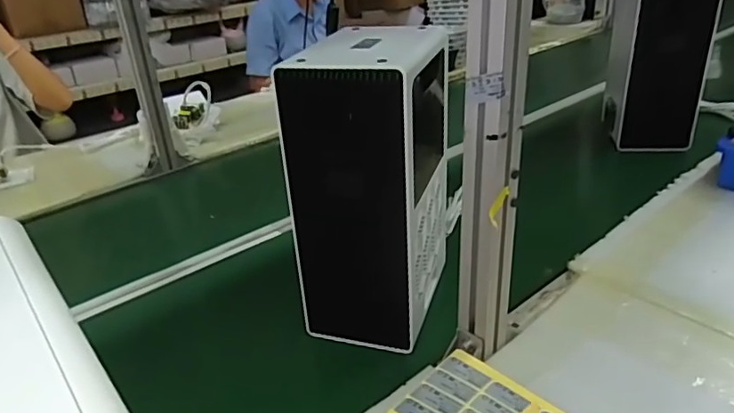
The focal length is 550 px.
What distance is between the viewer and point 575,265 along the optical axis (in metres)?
0.784

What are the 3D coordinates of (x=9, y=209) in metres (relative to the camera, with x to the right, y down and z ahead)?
(-0.796, 0.007, 1.200)

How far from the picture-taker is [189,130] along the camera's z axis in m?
1.379

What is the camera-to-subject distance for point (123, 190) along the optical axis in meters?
1.200

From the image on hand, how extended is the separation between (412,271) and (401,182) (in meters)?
0.112

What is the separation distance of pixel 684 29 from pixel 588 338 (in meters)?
0.739

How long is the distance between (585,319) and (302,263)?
1.165 ft

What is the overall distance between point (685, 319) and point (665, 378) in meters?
0.094

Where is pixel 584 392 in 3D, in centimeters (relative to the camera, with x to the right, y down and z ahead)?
(23.2, 19.8, 58.9)

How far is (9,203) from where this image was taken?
1.209m

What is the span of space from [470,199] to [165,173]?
88.4 cm

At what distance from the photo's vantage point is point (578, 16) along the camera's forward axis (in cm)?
251.6

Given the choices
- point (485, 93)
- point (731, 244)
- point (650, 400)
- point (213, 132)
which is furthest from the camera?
point (213, 132)

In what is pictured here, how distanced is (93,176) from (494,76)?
1093 millimetres

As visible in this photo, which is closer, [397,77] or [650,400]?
[397,77]

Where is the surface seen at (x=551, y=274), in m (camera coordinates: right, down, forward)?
(0.262, 0.098, 0.792)

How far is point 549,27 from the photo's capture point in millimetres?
2574

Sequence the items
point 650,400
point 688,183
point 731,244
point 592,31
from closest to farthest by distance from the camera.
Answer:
point 650,400, point 731,244, point 688,183, point 592,31

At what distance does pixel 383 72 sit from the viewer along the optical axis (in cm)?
53.0

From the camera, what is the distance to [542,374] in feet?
1.979

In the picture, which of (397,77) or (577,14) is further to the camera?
(577,14)

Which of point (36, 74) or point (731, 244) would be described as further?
point (36, 74)

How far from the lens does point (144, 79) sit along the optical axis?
117.4 cm
